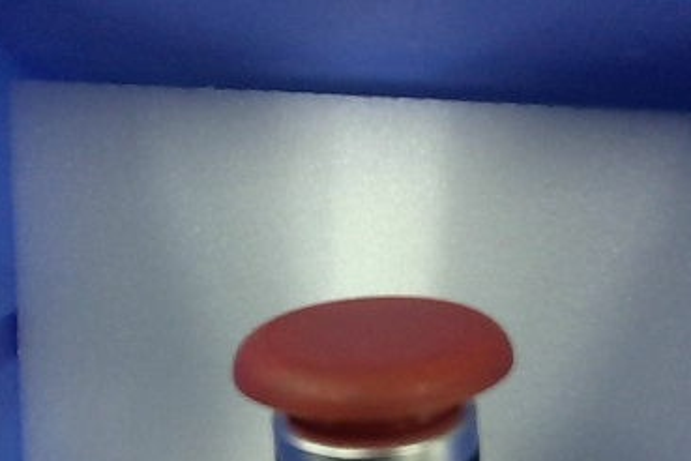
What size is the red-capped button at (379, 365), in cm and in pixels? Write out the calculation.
Physical size ≈ 4.6 cm
Opposite edges: (234, 379), (514, 353)
Size in the image = √((514 - 234)² + (379 - 353)²) = 281 px
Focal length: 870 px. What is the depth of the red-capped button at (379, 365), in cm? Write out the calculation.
Depth = focal length · physical size / size in the image = 870 · 4.6 / 281 = 14.2 cm
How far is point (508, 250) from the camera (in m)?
0.201
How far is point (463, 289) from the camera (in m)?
0.204
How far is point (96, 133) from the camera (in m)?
0.202
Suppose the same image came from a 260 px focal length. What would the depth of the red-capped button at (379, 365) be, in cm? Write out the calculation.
Depth = focal length · physical size / size in the image = 260 · 4.6 / 281 = 4.3 cm
